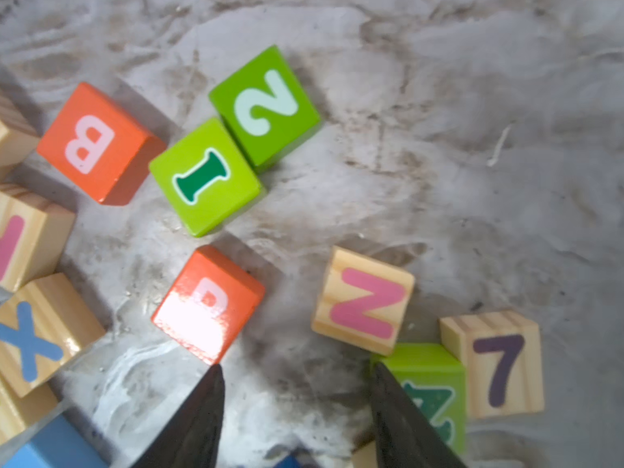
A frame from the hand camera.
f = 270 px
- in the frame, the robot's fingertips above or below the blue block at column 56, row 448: above
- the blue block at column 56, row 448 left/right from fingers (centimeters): 9.3 to the left
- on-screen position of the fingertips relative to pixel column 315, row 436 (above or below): above
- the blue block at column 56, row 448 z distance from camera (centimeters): 10.4
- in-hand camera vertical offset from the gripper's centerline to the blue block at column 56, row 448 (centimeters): 3.1 down
